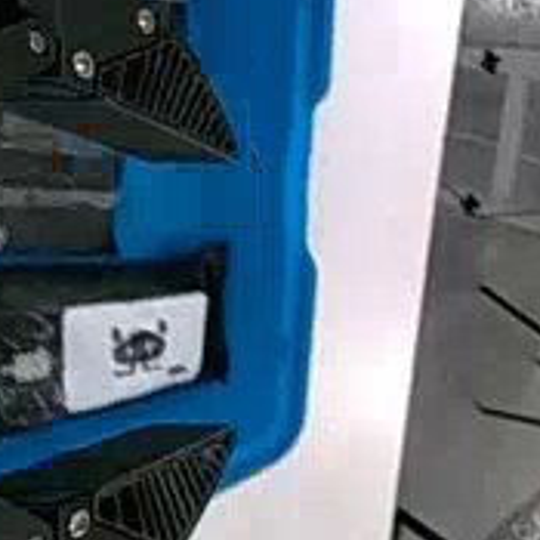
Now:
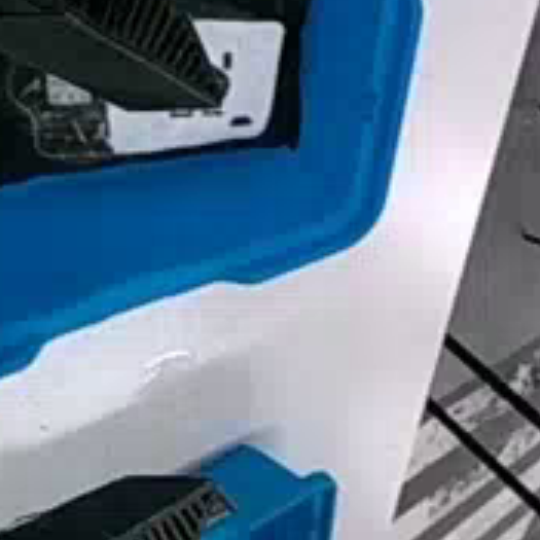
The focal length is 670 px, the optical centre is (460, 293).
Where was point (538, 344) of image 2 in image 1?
[515, 518]
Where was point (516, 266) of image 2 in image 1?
[478, 442]
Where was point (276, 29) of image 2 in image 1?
[200, 299]
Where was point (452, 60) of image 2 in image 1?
[360, 288]
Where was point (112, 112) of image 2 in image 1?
[67, 377]
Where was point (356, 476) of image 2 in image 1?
out of view
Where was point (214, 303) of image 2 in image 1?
hidden
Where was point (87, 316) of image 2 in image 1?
out of view
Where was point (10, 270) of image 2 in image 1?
out of view
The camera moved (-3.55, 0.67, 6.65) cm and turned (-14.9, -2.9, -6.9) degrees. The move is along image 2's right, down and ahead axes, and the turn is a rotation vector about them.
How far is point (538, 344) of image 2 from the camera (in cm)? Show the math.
Match in image 1: (515, 518)
Lens distortion: small
Without the rotation = (515, 518) rotated by (14.9, 2.9, 6.9) degrees = (530, 343)
Disparity in x = 530 - 538 = -8 px, too small to triangulate
Depth ~ 323.0 cm
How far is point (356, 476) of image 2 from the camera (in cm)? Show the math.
Match in image 1: out of view, so can't triangulate
Depth ~ 68.3 cm
